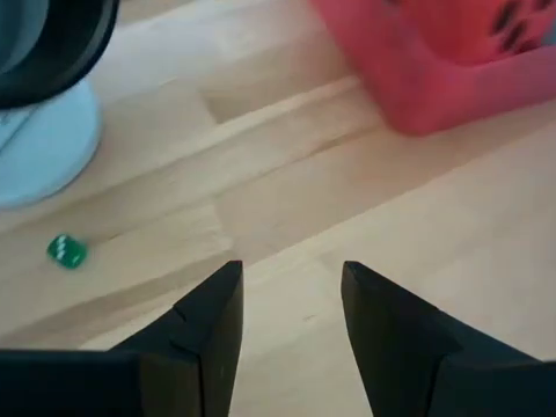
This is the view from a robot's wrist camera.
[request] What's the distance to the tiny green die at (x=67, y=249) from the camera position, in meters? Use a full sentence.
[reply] From the lens, the tiny green die at (x=67, y=249) is about 0.205m away.
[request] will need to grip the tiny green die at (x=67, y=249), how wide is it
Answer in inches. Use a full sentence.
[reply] The tiny green die at (x=67, y=249) is approximately 0.8in in width.
